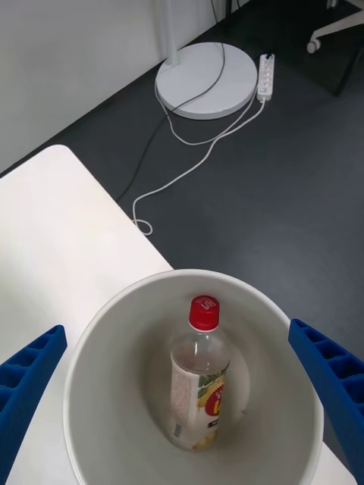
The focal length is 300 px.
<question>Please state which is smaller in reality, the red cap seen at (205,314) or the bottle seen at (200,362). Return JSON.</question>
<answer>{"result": "red cap"}</answer>
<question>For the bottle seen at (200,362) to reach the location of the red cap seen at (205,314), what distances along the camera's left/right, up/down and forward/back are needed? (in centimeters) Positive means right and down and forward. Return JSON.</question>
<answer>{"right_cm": 0.4, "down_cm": -5.5, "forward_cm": -1.3}</answer>
